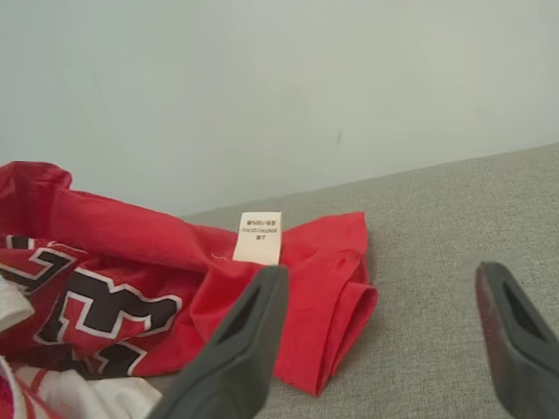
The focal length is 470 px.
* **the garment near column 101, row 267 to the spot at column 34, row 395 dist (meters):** 0.088
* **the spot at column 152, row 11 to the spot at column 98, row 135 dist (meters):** 0.170
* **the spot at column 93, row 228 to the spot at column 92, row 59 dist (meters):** 0.384
